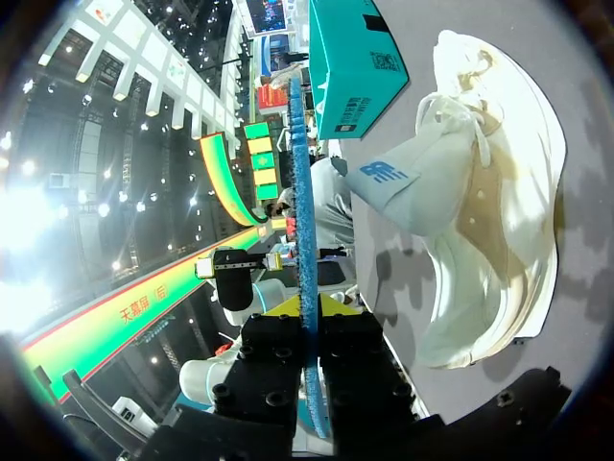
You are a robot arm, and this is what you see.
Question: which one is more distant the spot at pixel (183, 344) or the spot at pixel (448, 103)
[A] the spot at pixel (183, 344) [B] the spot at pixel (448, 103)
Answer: [A]

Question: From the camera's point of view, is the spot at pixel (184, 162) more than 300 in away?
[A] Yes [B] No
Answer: [B]

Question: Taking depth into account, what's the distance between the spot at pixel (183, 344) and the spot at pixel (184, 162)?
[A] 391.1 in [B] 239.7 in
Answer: [B]

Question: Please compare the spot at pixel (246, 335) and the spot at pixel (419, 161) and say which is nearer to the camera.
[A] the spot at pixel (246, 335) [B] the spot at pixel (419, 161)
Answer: [A]

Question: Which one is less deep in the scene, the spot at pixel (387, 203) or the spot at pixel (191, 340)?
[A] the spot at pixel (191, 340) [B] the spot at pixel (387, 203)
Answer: [B]

